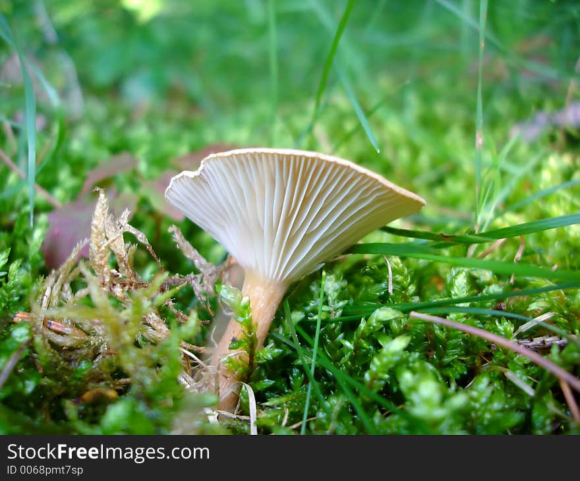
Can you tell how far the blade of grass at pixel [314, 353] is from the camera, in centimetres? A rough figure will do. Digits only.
9
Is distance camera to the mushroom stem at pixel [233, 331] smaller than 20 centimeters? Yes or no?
yes
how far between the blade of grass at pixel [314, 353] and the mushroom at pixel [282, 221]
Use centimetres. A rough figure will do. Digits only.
2
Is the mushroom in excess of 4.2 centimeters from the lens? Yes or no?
yes
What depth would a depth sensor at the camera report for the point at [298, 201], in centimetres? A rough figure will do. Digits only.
9
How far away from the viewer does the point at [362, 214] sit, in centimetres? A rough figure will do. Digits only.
9
